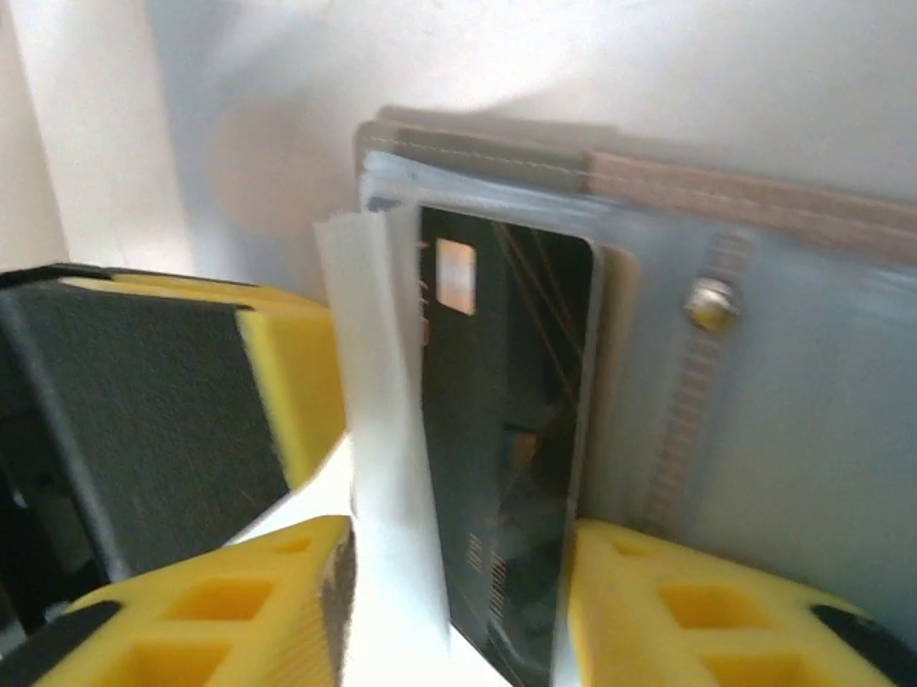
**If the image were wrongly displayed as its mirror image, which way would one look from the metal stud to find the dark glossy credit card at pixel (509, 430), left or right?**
Right

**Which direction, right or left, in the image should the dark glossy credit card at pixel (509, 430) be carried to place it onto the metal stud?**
Right

